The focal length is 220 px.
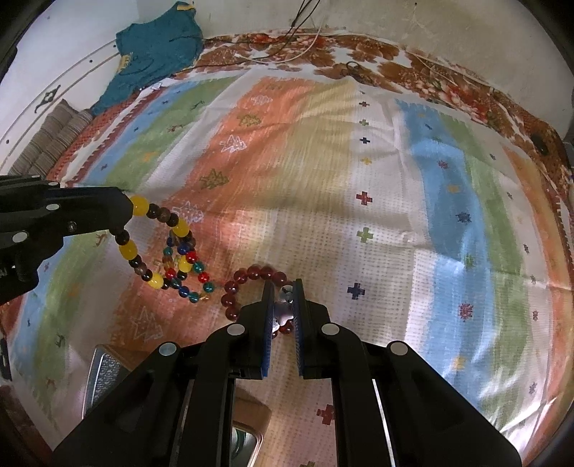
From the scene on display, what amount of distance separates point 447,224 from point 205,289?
279 mm

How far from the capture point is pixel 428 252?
190mm

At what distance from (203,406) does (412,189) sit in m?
0.290

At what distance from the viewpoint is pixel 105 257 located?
20.8 cm

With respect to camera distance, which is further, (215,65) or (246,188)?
(215,65)

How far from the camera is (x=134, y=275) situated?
7.84 inches

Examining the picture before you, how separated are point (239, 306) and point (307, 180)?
0.160 metres

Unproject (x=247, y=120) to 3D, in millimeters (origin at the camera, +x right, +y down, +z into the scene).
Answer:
(-64, -189, 324)

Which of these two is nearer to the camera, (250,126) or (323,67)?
(250,126)

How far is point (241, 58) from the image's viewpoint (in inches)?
19.75

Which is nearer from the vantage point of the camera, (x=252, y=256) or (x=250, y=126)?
(x=252, y=256)

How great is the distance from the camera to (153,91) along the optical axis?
45.7cm

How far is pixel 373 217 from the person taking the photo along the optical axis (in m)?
0.223

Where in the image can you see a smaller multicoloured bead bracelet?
[186, 266]

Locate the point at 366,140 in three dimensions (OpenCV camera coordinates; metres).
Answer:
(0.118, -0.139, 0.290)

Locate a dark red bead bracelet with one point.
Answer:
(251,274)

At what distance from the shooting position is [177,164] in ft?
0.925

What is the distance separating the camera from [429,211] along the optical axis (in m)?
0.228

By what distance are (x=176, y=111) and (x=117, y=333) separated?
41.5 cm
